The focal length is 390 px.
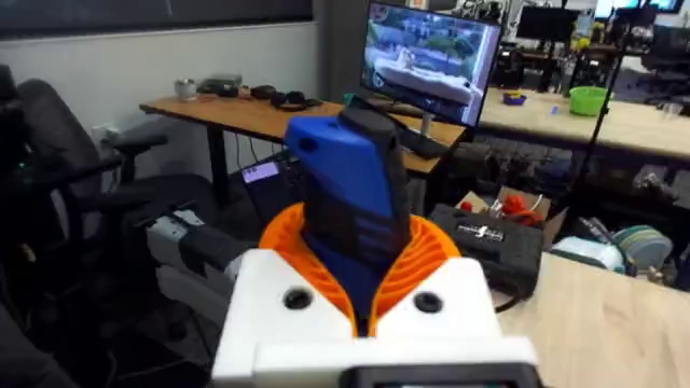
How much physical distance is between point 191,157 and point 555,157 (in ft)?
8.97

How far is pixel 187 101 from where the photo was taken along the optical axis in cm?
215.2

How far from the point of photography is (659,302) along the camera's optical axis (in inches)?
28.86

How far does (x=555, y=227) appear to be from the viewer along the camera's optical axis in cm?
104.0

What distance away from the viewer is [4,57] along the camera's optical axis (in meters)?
1.67

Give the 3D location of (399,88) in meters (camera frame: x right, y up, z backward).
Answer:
(0.211, 0.423, -1.679)

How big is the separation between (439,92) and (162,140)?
1352 millimetres

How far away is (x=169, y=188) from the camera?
6.142 feet

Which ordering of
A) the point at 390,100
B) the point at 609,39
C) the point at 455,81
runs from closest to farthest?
the point at 455,81 → the point at 390,100 → the point at 609,39

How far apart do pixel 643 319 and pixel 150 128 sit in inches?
95.21

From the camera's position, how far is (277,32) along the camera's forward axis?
304.3 centimetres

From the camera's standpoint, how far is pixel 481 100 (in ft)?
4.61

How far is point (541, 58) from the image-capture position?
174.20 inches

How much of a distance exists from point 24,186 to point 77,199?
1.210 ft

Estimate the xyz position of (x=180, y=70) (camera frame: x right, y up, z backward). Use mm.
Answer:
(-1029, 716, -2395)

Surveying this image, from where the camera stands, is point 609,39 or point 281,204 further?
point 609,39

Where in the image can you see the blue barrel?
(350, 199)

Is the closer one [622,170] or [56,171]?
[56,171]
